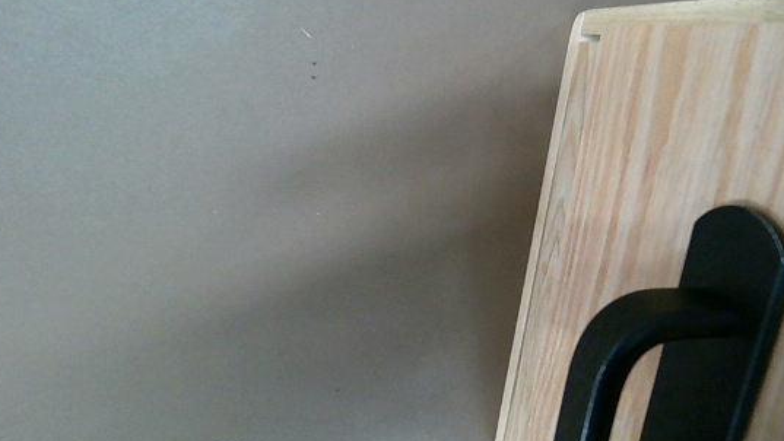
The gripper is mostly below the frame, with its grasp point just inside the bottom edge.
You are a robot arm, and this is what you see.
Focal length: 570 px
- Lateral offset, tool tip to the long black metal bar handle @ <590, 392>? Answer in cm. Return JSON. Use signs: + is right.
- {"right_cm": 4.5}
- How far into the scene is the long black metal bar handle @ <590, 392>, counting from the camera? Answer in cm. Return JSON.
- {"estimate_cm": 13.2}
